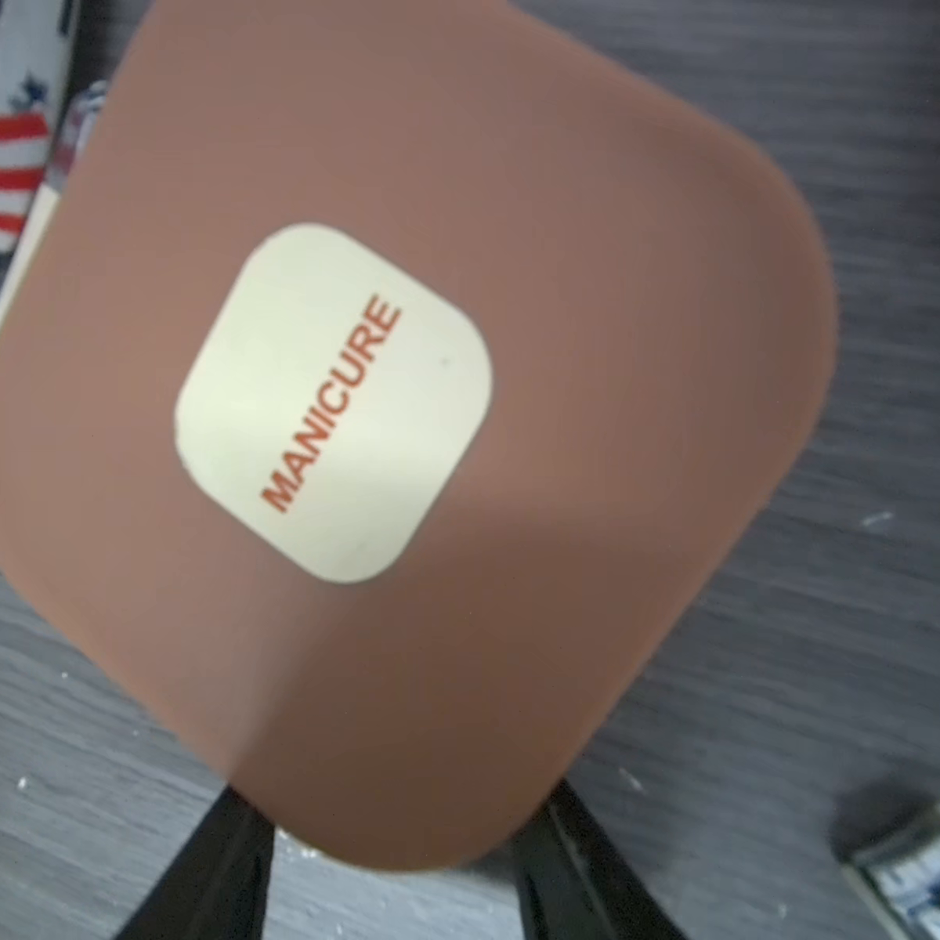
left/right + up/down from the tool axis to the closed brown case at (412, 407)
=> 1 mm left, 65 mm up.
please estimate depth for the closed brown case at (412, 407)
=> 67 mm.
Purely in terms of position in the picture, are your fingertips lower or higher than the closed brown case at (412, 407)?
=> Lower.
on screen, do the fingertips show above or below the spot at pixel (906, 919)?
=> Above.
